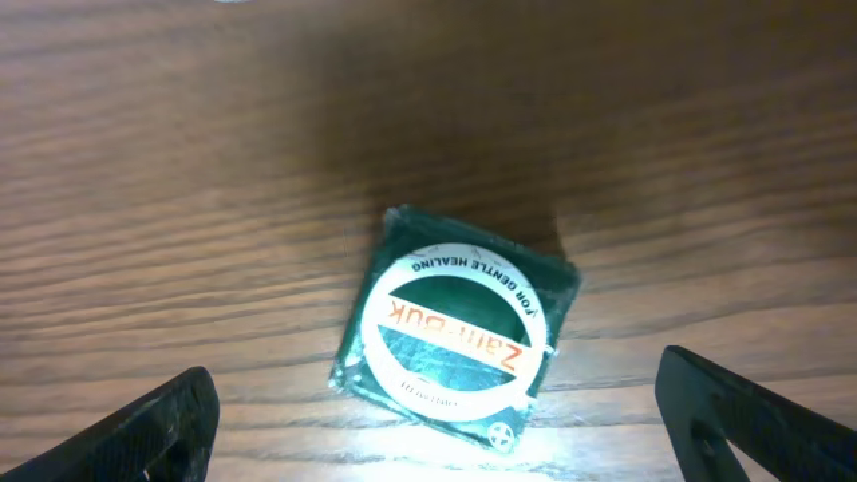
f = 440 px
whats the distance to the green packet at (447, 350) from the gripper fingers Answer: About 1.5 inches.
